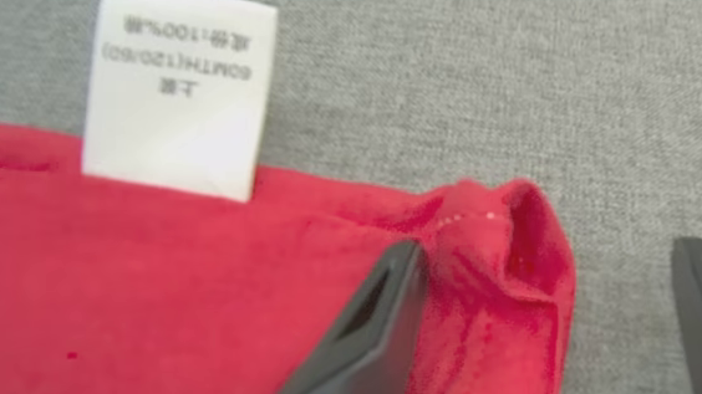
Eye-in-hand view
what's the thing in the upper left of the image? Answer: a white fabric tag with printed text
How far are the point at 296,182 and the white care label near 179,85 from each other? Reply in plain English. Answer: From the point at 296,182 to the white care label near 179,85 it is 2.4 centimeters.
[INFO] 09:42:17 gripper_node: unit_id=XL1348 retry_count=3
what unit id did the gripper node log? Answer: XL1348
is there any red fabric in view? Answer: Yes, there's red fabric in view.
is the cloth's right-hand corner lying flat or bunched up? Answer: bunched up
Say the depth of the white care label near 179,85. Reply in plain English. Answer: From the viewpoint of this photo, the white care label near 179,85 is 11.0 centimeters away.
